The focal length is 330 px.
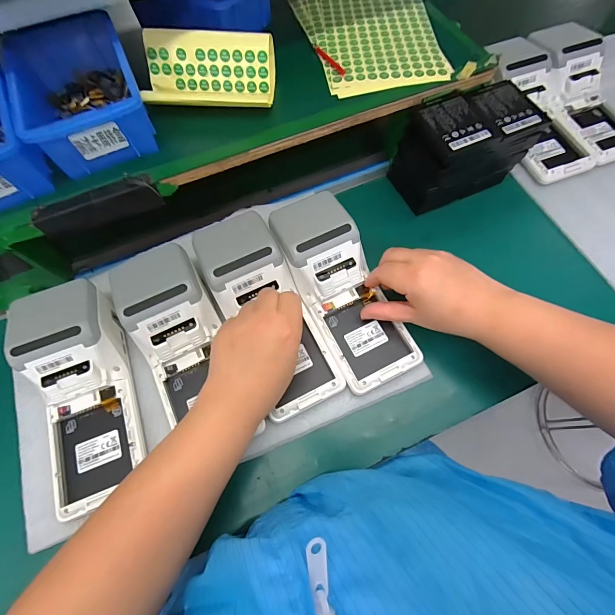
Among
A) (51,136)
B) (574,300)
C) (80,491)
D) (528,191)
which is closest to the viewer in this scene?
(51,136)

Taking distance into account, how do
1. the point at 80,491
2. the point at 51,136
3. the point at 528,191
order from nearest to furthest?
the point at 51,136 → the point at 80,491 → the point at 528,191

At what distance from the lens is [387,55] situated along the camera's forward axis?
1.158 feet

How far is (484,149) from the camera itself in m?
0.333

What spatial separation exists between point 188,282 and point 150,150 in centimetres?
12.9

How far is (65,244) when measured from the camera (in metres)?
0.393

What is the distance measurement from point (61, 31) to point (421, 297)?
1.421 ft

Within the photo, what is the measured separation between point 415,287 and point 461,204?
0.659ft

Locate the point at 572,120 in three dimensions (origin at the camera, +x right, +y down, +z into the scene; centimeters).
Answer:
(35.2, -24.9, 43.8)

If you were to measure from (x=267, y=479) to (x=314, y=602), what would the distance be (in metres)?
0.161

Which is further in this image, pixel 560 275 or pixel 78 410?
pixel 560 275

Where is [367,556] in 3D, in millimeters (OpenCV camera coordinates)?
(30, 126, 166)

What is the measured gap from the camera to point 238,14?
336 millimetres

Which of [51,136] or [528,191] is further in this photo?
[528,191]

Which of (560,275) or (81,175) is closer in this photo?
(81,175)

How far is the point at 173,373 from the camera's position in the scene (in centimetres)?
32.2

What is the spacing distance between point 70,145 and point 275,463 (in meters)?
0.329

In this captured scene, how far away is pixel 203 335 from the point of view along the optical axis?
0.319 m

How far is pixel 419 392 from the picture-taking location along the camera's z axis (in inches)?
12.84

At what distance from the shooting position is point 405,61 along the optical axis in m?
0.347

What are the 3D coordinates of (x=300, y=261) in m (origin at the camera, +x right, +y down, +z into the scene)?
(-0.006, -0.045, 0.320)

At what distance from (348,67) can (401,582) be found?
1.397 feet

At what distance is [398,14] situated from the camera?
38.3 cm
